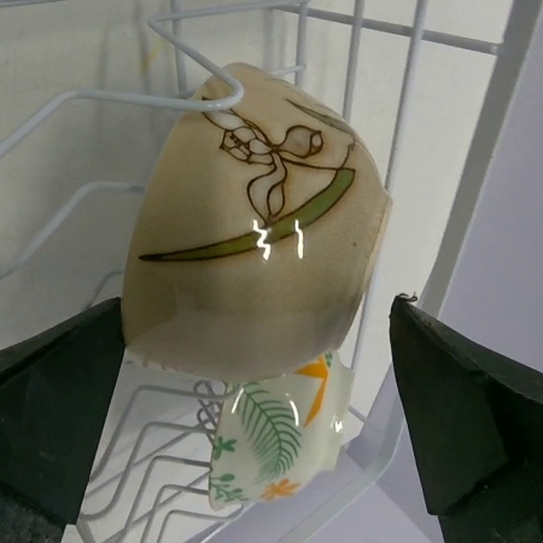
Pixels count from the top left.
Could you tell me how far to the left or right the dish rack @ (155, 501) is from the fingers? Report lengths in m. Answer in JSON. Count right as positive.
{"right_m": -0.086}
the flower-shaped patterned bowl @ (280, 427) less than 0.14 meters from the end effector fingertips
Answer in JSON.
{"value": true}
